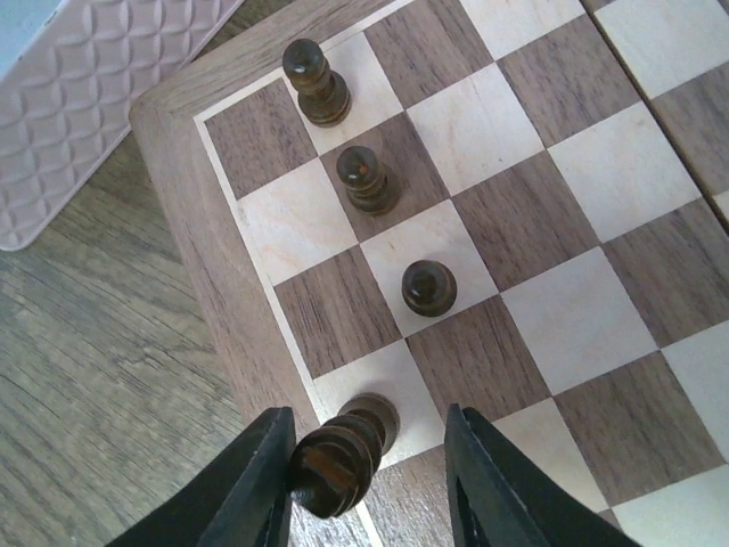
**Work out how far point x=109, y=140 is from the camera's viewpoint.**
177 mm

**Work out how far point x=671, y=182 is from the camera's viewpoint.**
118 mm

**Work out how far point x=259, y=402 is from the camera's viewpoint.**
134 mm

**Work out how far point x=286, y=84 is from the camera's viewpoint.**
142 mm

